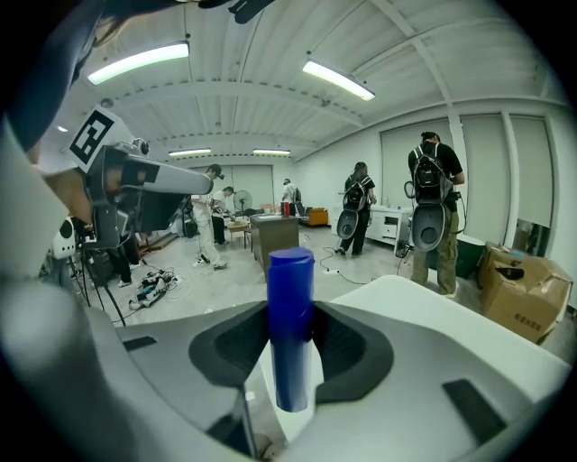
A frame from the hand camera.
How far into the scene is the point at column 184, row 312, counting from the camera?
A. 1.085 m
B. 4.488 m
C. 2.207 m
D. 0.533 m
A.
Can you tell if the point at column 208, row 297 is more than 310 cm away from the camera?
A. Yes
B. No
B.
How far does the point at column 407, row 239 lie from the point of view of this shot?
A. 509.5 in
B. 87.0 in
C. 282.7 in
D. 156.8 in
B.
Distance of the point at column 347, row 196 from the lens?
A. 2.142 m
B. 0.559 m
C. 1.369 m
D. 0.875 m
A.
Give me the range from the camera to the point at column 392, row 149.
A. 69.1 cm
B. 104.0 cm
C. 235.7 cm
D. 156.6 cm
C.
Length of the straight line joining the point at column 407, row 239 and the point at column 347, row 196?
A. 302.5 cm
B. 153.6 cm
B.
